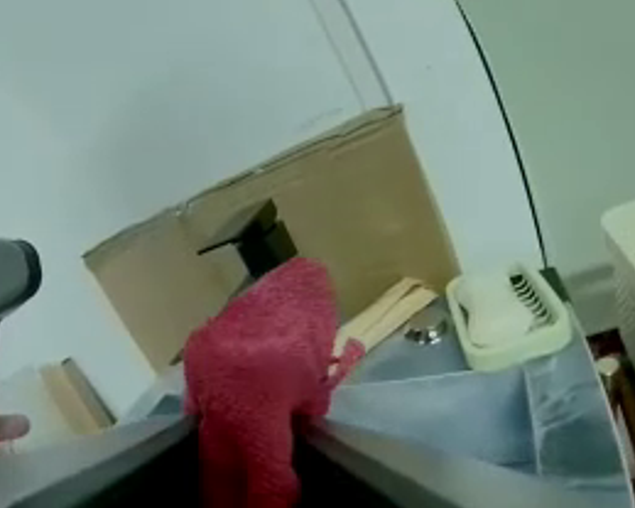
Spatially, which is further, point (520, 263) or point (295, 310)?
point (520, 263)

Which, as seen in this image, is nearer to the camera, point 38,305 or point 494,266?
point 494,266

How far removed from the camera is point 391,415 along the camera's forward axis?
34.1 cm

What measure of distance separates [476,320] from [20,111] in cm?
79.2

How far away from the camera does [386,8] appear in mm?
316

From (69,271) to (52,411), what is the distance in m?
0.555

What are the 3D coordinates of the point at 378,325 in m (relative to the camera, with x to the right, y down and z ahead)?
(0.063, 0.072, 0.379)

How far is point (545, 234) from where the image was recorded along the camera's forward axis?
572 millimetres

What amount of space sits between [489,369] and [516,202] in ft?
0.595

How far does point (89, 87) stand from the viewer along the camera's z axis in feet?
1.536

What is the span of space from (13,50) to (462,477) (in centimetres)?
81.6

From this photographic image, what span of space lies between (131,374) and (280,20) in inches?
30.71

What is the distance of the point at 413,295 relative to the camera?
1.298 ft

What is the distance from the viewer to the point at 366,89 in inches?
14.80

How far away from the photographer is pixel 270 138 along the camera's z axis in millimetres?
437

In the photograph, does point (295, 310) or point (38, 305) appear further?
point (38, 305)

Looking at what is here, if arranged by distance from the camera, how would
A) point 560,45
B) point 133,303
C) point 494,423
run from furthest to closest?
point 133,303 > point 560,45 > point 494,423

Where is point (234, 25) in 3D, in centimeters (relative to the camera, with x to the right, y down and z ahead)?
(-9.2, -27.2, 38.3)

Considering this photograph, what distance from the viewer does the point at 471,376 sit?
29.2 centimetres

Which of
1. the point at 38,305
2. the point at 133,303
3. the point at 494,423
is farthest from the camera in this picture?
the point at 38,305

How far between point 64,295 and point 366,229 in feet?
2.328

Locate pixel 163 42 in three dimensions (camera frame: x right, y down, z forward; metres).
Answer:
(-0.196, -0.280, 0.412)

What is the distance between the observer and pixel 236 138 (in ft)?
1.469
